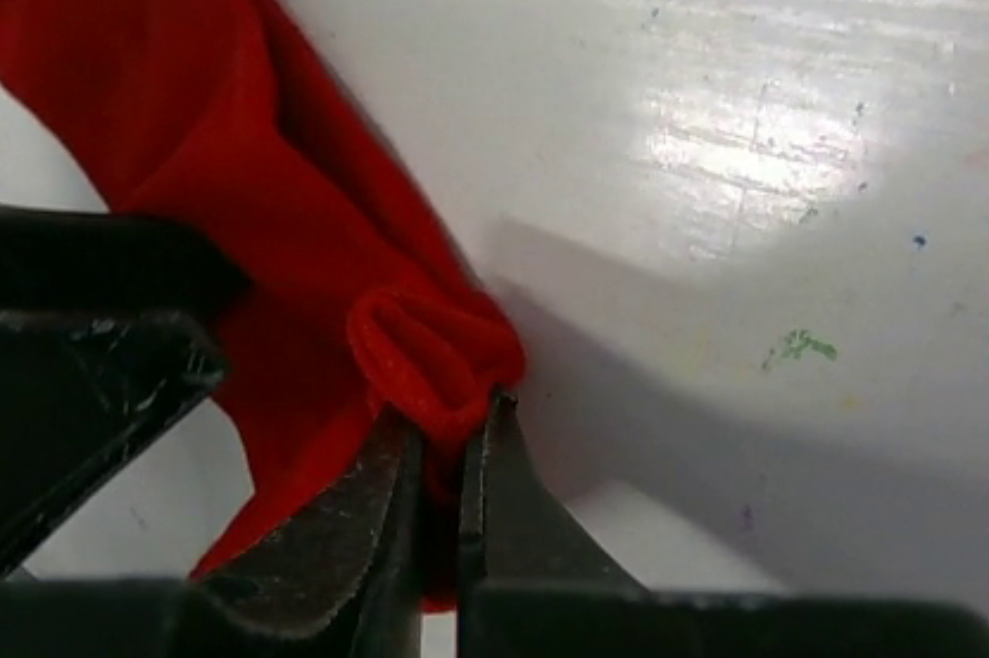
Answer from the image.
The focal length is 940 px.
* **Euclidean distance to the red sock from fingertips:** 10.3 centimetres
